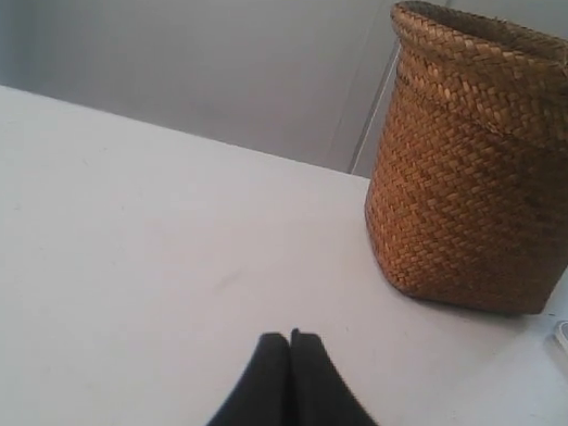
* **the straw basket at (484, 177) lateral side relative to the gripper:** Right.
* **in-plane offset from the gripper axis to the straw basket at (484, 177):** 16 centimeters right, 4 centimeters down.
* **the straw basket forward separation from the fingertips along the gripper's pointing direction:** 30 centimeters.
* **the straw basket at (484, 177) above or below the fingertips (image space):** Above.
